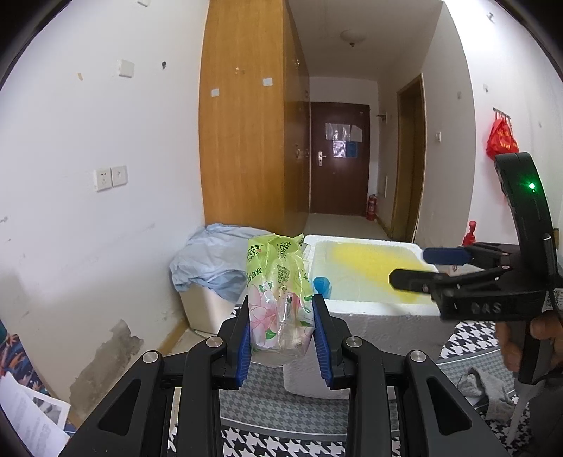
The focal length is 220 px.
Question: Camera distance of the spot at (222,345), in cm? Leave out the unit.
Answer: 7.8

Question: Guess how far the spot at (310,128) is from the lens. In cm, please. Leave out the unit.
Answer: 332.8

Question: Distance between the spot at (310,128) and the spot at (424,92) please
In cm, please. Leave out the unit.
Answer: 223.4

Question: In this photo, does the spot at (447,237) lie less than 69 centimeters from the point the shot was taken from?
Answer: No

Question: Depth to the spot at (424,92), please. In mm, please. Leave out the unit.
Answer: 1354

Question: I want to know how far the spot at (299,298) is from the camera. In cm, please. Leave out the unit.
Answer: 10.9

